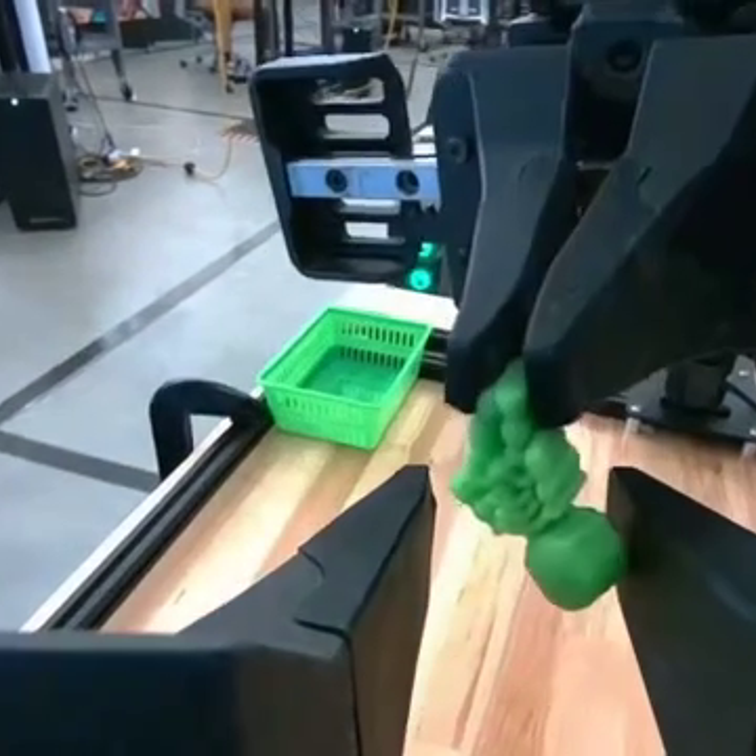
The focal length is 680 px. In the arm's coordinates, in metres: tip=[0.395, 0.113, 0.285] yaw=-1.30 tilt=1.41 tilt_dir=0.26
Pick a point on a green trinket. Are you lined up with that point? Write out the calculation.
Green trinket: at (530, 500)
Spot straight below the gripper: (529, 502)
Gap right in the image ≈ -0.002 m
Gap up in the image ≈ -0.012 m
Image right, in the arm's axes = (cos(yaw), sin(yaw)) = (cos(-1.30), sin(-1.30)) = (0.267, -0.964)
Image up, in the arm's axes = (-sin(yaw), cos(yaw)) = (0.964, 0.267)
Move = gap right × image right + gap up × image up = -0.002 × (0.267, -0.964) + (-0.012) × (0.964, 0.267) = (-0.012, -0.001) m
New position = tip + move = (0.395, 0.113) + (-0.012, -0.001) = (0.383, 0.112) m
Distance to move = √((-0.012)² + (-0.001)²) = 0.012 m
Lined up (within 0.02 m)? 0.012 < 0.02, so yes
